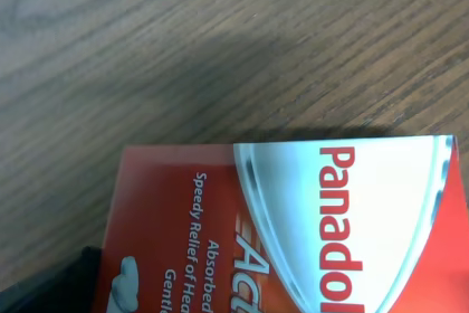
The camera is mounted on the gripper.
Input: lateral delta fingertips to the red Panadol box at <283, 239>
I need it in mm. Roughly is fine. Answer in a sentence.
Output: The lateral move that lines the hand up with the red Panadol box is 3 mm to the right.
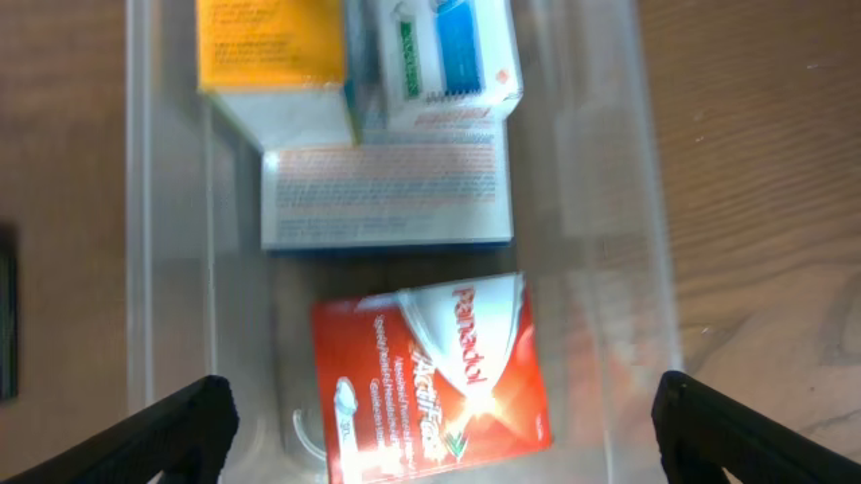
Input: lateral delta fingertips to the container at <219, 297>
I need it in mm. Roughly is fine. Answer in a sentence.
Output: The lateral move that lines the hand up with the container is 94 mm to the left.
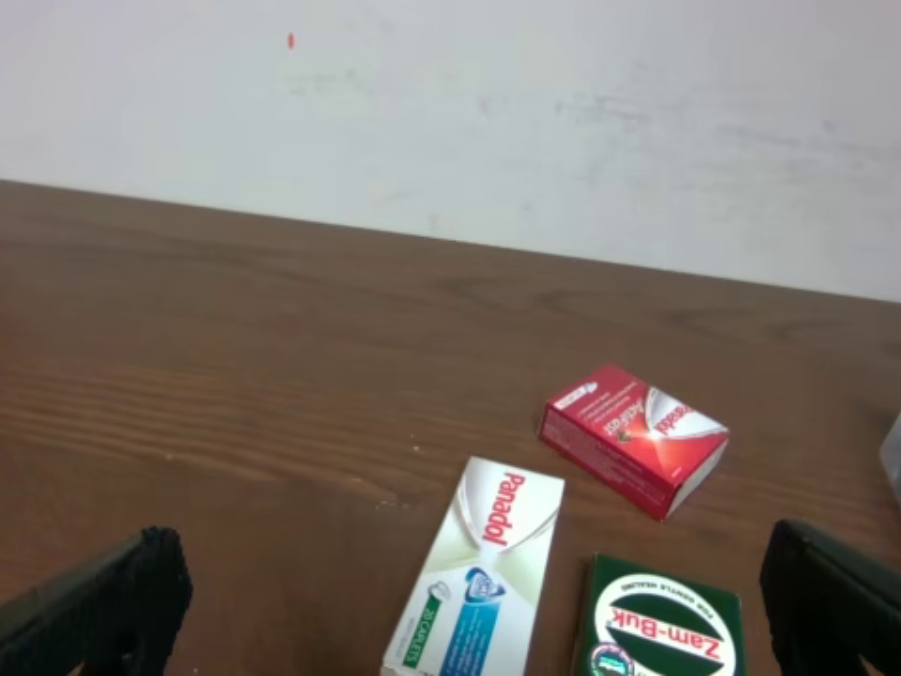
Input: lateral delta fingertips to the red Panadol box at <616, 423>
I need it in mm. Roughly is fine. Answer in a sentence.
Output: The lateral move that lines the hand up with the red Panadol box at <616, 423> is 89 mm to the right.
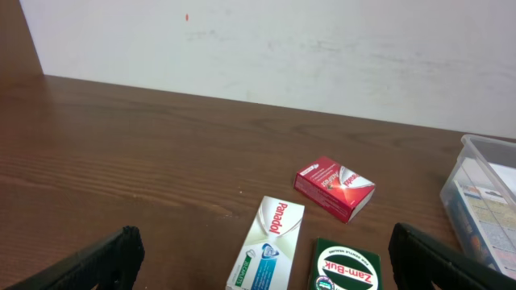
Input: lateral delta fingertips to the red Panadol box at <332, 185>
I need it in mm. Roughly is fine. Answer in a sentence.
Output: The lateral move that lines the hand up with the red Panadol box at <332, 185> is 95 mm to the right.
